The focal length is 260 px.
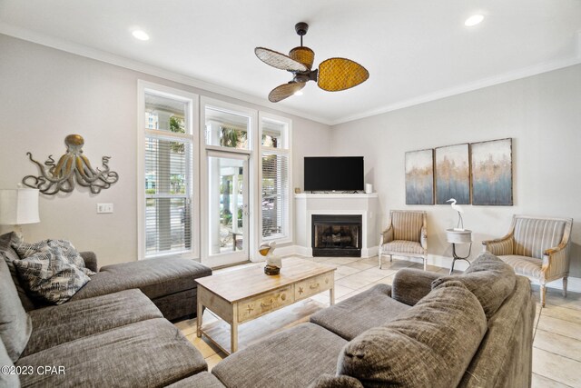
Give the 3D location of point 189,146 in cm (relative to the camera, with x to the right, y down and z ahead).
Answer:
(-156, -73, 405)

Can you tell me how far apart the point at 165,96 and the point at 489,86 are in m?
4.91

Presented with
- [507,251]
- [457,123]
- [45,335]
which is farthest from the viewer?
[457,123]

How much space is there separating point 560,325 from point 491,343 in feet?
8.67

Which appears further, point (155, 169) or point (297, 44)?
point (155, 169)

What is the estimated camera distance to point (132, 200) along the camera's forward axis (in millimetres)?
3480

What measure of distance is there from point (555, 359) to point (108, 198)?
4694 mm

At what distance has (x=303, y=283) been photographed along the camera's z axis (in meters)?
2.46

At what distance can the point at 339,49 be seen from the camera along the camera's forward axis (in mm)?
3178

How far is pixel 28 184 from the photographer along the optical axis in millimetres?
2828

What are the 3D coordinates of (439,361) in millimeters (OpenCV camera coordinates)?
(391, 437, 686)

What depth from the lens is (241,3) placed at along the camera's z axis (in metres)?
2.42

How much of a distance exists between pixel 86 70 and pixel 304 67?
2726 mm

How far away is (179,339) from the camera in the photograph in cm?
150

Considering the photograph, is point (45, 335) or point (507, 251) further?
point (507, 251)

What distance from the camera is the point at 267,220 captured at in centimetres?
521

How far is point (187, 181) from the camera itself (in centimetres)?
404

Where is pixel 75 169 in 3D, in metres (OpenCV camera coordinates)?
(-2.52, -0.29, 3.08)

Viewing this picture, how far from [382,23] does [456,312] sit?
283 centimetres

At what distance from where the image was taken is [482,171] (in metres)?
4.05

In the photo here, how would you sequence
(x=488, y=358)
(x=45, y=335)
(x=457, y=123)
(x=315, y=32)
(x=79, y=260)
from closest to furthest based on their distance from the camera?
(x=488, y=358) < (x=45, y=335) < (x=79, y=260) < (x=315, y=32) < (x=457, y=123)

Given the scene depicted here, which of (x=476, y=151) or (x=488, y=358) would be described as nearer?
(x=488, y=358)

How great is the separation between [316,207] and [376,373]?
4.80 metres
